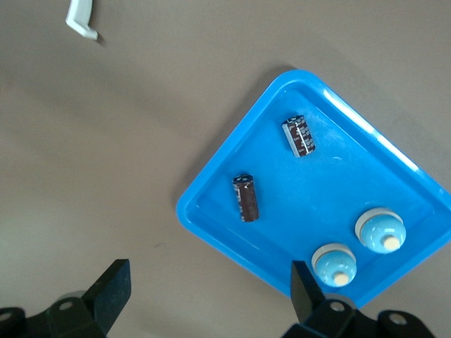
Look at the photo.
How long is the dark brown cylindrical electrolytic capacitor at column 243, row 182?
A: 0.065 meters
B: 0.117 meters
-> A
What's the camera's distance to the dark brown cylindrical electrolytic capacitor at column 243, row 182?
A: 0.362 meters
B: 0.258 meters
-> A
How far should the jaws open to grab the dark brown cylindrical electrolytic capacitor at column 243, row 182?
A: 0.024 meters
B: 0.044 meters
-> A
